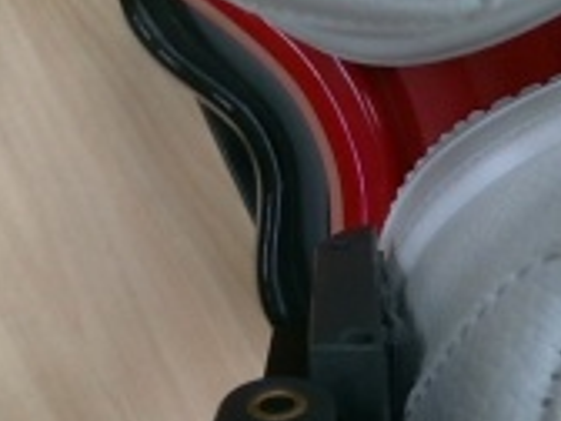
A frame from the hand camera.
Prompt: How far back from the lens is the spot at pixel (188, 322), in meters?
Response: about 0.475 meters

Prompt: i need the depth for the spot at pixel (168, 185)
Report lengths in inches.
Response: about 18.5 inches

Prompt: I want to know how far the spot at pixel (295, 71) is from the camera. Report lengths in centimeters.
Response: about 16.4 centimeters

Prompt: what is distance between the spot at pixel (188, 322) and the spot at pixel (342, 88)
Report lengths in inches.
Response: about 13.2 inches

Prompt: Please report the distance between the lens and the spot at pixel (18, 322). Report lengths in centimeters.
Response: about 46.6 centimeters

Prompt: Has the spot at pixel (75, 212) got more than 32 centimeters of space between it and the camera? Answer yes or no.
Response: yes

